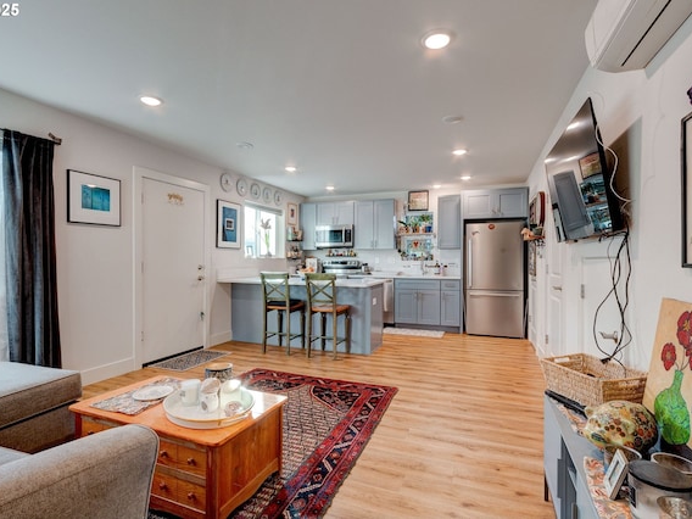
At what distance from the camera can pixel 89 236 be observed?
10.9 ft

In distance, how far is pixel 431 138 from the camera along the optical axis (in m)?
3.61

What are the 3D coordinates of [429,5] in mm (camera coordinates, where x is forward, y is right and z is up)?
(1710, 409, 1242)

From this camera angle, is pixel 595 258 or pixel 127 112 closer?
pixel 595 258

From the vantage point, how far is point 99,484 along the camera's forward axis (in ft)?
2.93

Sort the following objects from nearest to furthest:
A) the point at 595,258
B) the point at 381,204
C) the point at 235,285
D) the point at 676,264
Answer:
the point at 676,264 < the point at 595,258 < the point at 235,285 < the point at 381,204

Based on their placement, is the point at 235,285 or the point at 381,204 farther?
the point at 381,204

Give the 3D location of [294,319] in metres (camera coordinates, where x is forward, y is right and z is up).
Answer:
(4.77, -0.70, -0.82)

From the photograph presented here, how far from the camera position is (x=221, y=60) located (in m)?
2.22

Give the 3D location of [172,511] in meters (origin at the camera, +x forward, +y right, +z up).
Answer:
(1.60, -0.78, -1.13)

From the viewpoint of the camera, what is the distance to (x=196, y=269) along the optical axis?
4.54 meters

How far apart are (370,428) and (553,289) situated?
2.20 meters

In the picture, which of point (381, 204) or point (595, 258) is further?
point (381, 204)

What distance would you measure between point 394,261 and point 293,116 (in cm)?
394

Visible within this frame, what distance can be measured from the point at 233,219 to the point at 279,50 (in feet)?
11.0

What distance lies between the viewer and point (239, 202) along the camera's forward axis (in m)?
5.29

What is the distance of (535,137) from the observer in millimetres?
3522

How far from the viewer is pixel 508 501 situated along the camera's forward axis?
1.71 meters

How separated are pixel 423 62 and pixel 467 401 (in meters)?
2.60

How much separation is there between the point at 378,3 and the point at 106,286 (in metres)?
3.40

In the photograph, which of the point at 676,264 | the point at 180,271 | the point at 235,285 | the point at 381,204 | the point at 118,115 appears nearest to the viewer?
the point at 676,264

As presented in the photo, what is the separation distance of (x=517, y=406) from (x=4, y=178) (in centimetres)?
435

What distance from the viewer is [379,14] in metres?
1.78
